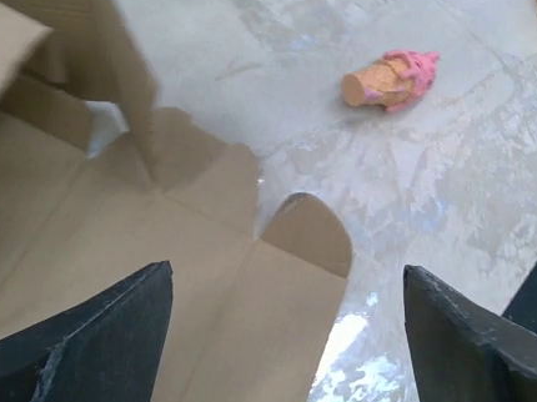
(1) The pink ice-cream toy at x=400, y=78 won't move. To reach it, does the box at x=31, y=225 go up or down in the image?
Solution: Up.
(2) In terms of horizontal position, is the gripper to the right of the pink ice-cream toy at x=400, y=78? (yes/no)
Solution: No.
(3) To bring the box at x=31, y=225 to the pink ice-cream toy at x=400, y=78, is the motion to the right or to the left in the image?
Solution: Right.
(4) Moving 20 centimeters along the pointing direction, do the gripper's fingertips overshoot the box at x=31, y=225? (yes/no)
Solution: Yes.
